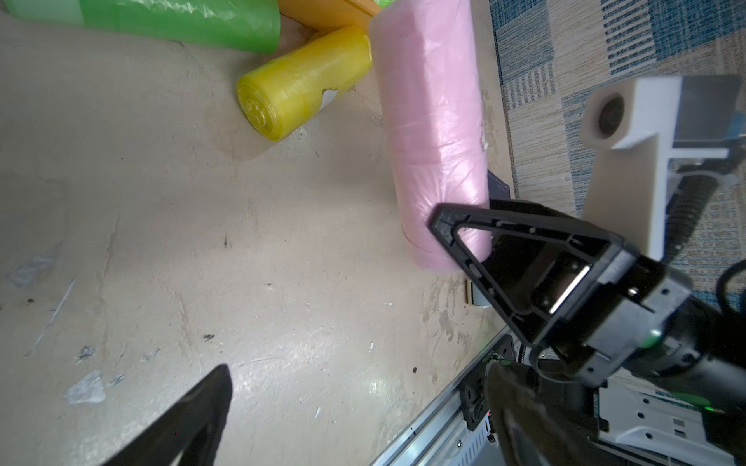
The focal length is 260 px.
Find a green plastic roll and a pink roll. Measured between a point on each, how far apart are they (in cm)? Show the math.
Green plastic roll: at (239, 25), depth ≈ 18.4 cm
Pink roll: at (420, 31), depth ≈ 12.9 cm
Difference across the image ≈ 12.3 cm
Depth difference = 18.4 − 12.9 = 5.5 cm
Total distance = √(difference across the image² + depth difference²) = √(12.3² + 5.5²) = 13.5 cm
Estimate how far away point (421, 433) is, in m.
0.331
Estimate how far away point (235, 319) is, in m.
0.201
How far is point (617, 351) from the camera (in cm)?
12.7
